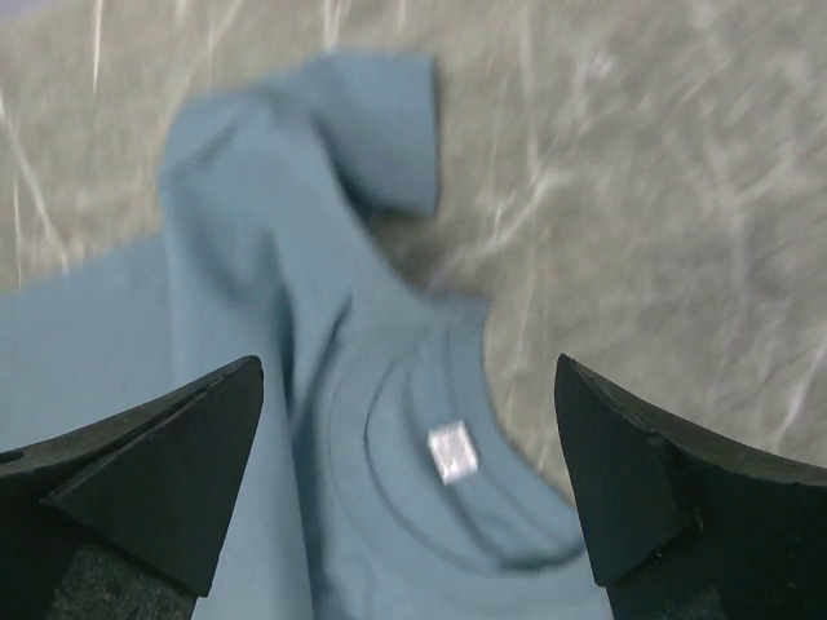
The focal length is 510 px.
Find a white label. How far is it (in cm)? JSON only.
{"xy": [452, 451], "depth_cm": 28.2}
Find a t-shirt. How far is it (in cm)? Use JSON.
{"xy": [389, 504], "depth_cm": 28.6}
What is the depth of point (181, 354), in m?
0.298
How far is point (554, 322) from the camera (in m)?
0.277
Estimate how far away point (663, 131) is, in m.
0.271
